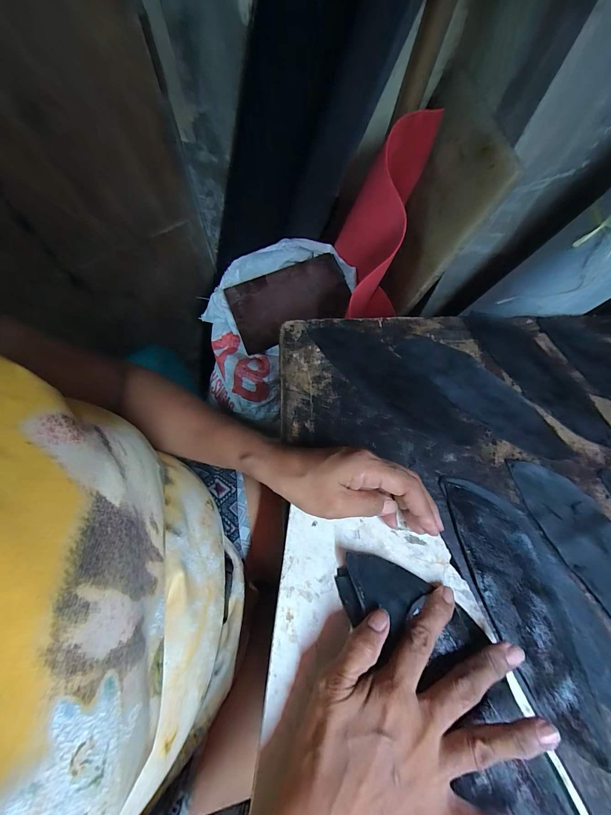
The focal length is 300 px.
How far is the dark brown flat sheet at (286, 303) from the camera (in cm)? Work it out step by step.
Edges: (235, 324), (347, 282)
True size ≈ 28.7 cm
Size in pixels = √((347 − 235)² + (324 − 282)²) = 120 px
Depth = focal length × true size ÷ size in pixels = 300 × 28.7 ÷ 120 = 71.8 cm
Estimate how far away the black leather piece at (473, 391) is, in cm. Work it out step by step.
Edges: (405, 338), (561, 459)
True size ≈ 23.3 cm
Size in pixels = √((561 − 405)² + (459 − 338)²) = 197 px
Depth = focal length × true size ÷ size in pixels = 300 × 23.3 ÷ 197 = 35.5 cm
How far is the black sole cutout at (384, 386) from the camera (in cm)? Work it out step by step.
Edges: (321, 328), (465, 445)
True size ≈ 22.0 cm
Size in pixels = √((465 − 321)² + (445 − 328)²) = 186 px
Depth = focal length × true size ÷ size in pixels = 300 × 22.0 ÷ 186 = 35.5 cm
